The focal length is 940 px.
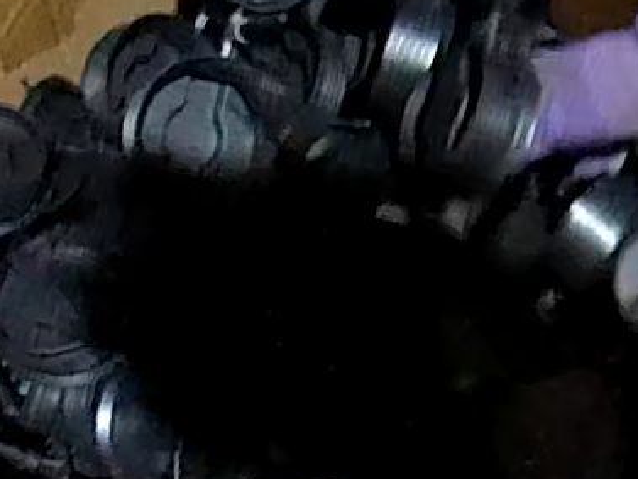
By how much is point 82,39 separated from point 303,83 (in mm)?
143

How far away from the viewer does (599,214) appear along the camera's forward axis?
1.646 ft

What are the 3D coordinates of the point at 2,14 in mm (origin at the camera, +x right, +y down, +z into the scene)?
(-167, -119, 495)

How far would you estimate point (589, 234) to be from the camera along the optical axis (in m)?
0.506

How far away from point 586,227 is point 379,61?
14.2 centimetres

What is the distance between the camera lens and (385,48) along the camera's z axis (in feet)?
1.695

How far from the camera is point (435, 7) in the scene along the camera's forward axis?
518mm

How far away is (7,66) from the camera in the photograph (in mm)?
543

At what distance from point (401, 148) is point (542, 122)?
0.076 m

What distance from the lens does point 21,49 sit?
53.4cm

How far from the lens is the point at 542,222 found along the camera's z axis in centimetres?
52.7

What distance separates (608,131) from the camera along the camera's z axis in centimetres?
46.2

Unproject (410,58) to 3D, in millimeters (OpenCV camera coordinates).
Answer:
(49, -98, 515)

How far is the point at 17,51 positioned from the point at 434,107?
237 mm

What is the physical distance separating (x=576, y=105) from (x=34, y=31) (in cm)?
29.5

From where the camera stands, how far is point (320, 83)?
52.2 centimetres

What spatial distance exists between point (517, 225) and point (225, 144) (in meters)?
0.166

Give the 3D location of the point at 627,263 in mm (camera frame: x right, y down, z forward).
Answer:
(154, 12, 478)
